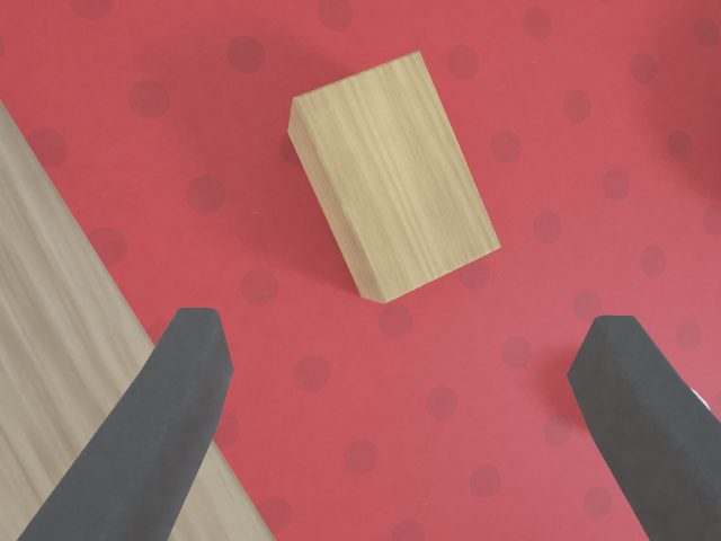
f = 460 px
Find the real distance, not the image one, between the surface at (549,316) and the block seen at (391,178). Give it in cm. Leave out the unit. 12.0
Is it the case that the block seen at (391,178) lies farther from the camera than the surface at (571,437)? no
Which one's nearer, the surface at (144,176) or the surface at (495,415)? surface at (144,176)
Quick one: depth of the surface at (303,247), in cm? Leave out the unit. 21.0
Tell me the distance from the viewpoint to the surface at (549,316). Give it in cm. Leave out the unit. 23.5
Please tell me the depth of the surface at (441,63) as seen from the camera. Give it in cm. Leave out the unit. 22.3
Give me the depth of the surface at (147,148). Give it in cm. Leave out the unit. 19.7
